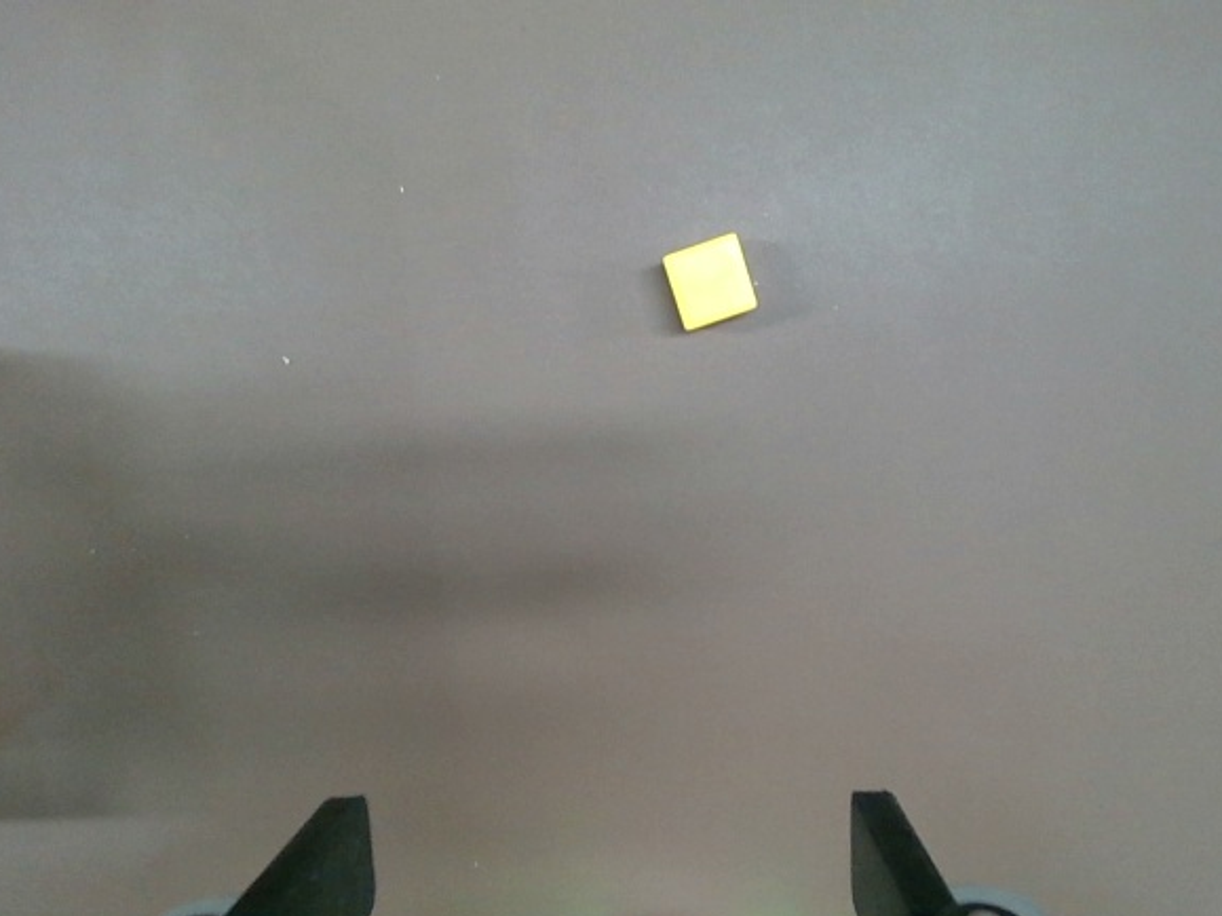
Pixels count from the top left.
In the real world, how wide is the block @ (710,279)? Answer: 54 mm, roughly.
